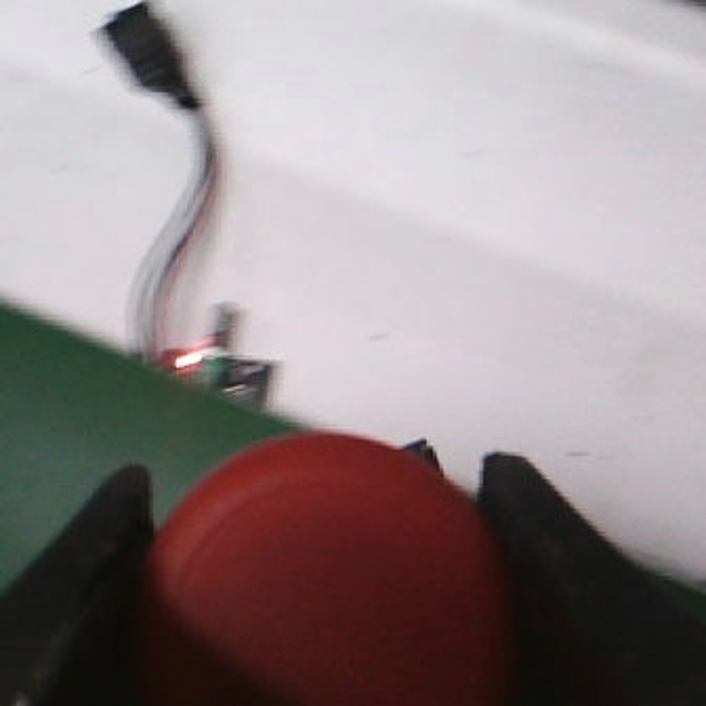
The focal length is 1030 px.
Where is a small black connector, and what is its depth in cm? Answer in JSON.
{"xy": [135, 30], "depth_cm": 34.5}
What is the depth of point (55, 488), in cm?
25.6
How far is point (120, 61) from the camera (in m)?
0.356
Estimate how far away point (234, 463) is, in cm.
9.8
